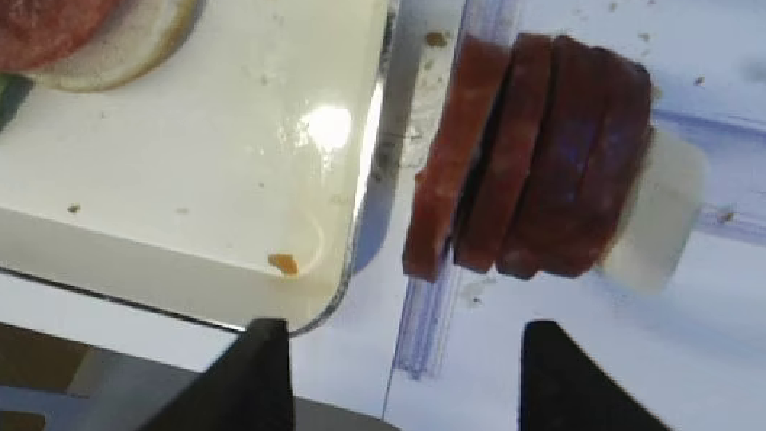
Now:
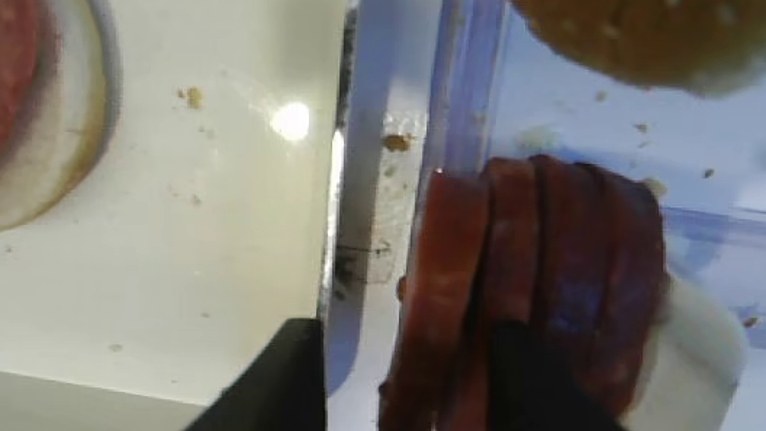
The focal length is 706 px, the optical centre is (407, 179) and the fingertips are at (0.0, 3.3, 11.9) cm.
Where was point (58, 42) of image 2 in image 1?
out of view
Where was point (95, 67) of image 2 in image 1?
out of view
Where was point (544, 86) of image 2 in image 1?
out of view
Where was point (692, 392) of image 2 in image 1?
[664, 216]
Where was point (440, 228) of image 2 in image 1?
[471, 63]
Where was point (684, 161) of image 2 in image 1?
[679, 69]
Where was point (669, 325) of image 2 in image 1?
[650, 169]
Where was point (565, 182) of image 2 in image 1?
[576, 48]
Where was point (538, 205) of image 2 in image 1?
[552, 58]
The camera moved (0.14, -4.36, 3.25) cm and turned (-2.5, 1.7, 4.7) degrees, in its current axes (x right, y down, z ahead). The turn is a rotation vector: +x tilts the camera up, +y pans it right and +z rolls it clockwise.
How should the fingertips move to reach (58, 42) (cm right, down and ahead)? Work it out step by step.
Same point in image 1: out of view, so can't triangulate
Depth ≈ 16.6 cm
Right of the camera = (x - centre x) × depth / focal length = (58 - 407) × 16.6 / 706 = -8.2 cm
Down from the camera = (y - centre y) × depth / focal length = (42 - 179) × 16.6 / 706 = -3.2 cm
From the fingertips = (right, down, depth) - fingertips = (-8.2, -3.2, 16.6) - (0.0, 3.3, 11.9) = (-8.2, -6.5, 4.7) cm
Between the fingers? no
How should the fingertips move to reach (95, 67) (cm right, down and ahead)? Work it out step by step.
Same point in image 1: out of view, so can't triangulate
Depth ≈ 17.3 cm
Right of the camera = (x - centre x) × depth / focal length = (95 - 407) × 17.3 / 706 = -7.6 cm
Down from the camera = (y - centre y) × depth / focal length = (67 - 179) × 17.3 / 706 = -2.7 cm
From the fingertips = (right, down, depth) - fingertips = (-7.6, -2.7, 17.3) - (0.0, 3.3, 11.9) = (-7.6, -6.0, 5.4) cm
Between the fingers? no
